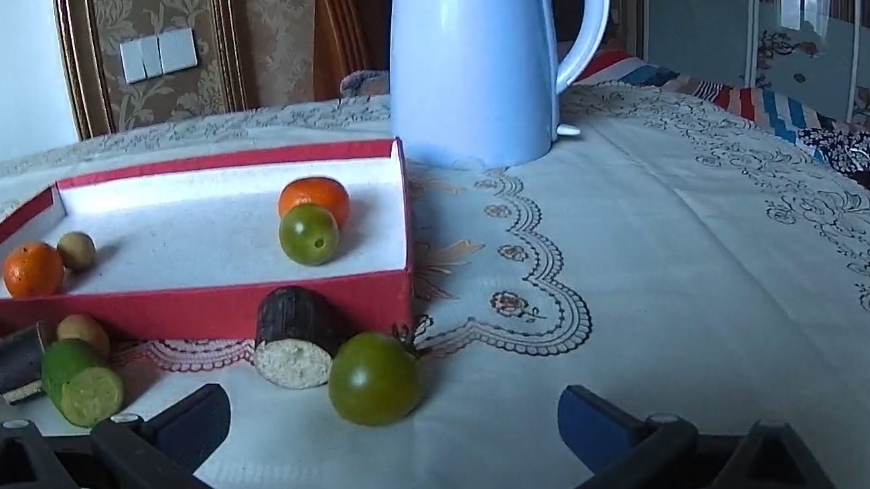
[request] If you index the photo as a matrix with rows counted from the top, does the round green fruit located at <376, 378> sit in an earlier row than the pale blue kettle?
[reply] no
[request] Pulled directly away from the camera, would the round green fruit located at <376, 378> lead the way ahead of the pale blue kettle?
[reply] no
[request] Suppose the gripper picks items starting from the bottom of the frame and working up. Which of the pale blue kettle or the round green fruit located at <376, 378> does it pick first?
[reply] the round green fruit
